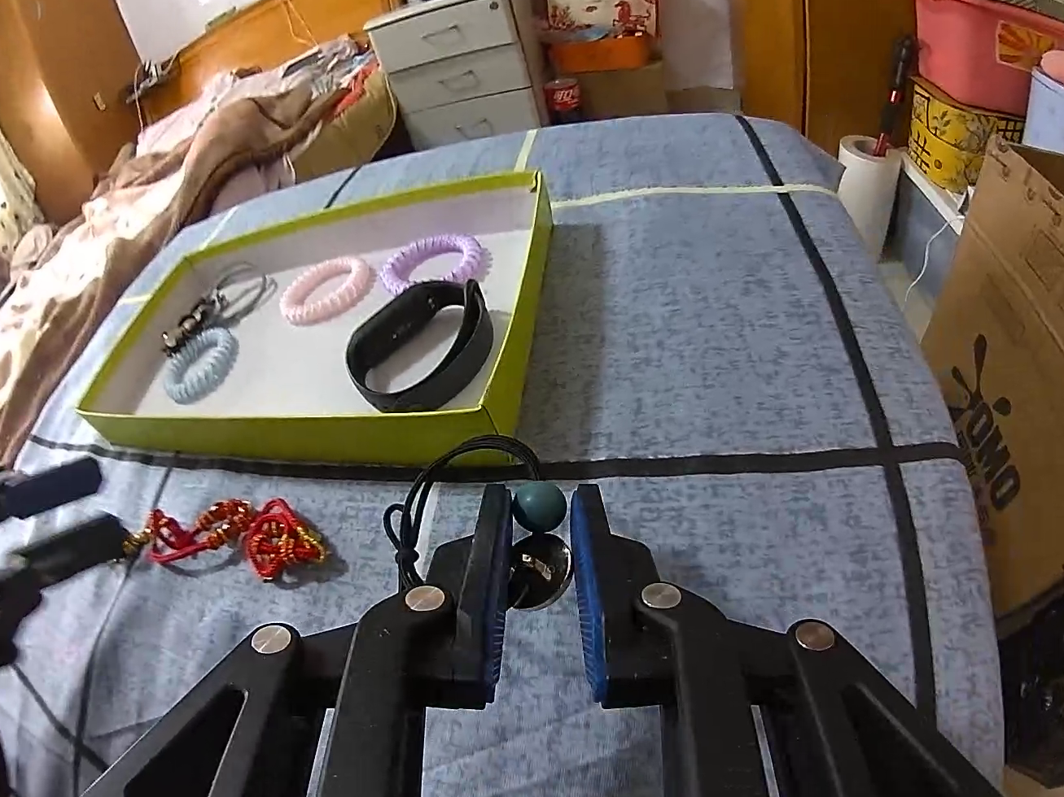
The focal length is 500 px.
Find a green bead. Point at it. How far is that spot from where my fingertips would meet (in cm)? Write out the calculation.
Where the fingertips would meet: at (540, 514), depth: about 12.9 cm
Green bead: at (537, 503), depth: about 11.7 cm
Forward = object depth - fingertip depth = 11.7 - 12.9 = -1.2 cm
Right of the fingertips: about -0.1 cm
Down from the fingertips: about -0.6 cm
Total distance = sqrt(forward^2 + right^2 + down^2) = sqrt((-1.2)^2 + (-0.1)^2 + (-0.6)^2) = 1.3 cm
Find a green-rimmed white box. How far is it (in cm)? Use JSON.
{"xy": [288, 400], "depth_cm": 21.1}
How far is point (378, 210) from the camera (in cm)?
26.3
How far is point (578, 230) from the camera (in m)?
0.25
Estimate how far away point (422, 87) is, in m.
1.17
